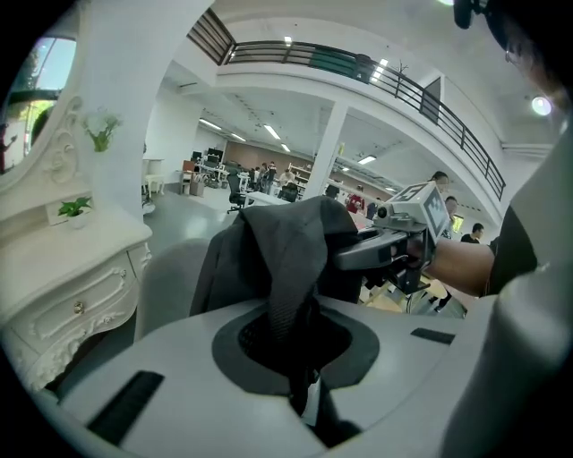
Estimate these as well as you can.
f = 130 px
Of the dark strap @ 289,313 and pixel 188,122, nearest the camera position is the dark strap @ 289,313.
The camera is separated from pixel 255,227 by 10.7 cm.
The distance from the camera to pixel 380,144 minus the distance to pixel 243,324 comes out to 240.5 cm.
Of the two, pixel 252,302 and pixel 392,280, the farther is pixel 392,280.
The estimated depth of pixel 185,165 from the camera is 303.1 cm.
A straight line from the dark strap @ 289,313 to pixel 185,165 would be 444.5 cm long.
